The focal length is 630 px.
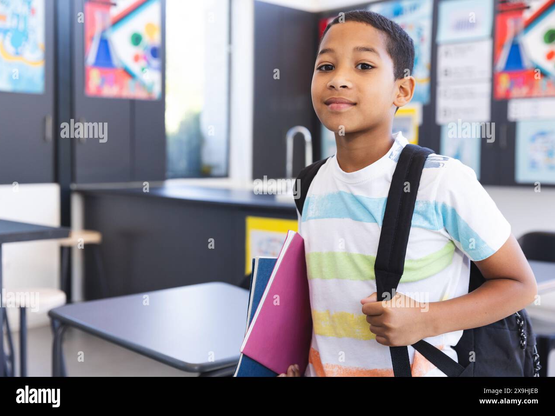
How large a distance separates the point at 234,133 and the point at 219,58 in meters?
0.66

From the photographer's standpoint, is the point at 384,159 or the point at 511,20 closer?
the point at 384,159

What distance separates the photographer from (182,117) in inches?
204

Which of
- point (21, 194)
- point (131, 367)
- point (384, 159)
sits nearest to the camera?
point (384, 159)

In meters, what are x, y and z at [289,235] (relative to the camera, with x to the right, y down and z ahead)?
(0.02, 0.04, 0.90)

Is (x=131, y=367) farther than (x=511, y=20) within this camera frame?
No

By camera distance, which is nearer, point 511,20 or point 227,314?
point 227,314

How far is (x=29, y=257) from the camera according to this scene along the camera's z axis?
4.17 m

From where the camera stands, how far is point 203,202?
3.57 meters

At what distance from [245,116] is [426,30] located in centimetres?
168

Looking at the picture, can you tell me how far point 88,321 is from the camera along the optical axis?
4.61 feet

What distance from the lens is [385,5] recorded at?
5.35 m

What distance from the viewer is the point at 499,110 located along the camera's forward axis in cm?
455

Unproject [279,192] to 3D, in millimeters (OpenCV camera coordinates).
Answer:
(16, -102, 4219)

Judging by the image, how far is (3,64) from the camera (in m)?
3.92

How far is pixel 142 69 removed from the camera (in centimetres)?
462

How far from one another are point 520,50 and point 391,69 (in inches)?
156

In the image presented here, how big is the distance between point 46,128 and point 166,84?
3.60 ft

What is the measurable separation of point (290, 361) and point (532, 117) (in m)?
3.94

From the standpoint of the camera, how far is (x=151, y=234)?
404 centimetres

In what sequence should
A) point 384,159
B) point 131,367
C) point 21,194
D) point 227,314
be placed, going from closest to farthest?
point 384,159
point 227,314
point 131,367
point 21,194

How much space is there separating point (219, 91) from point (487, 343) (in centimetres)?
485

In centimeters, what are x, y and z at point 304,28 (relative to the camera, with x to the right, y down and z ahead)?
(25, -166, 582)
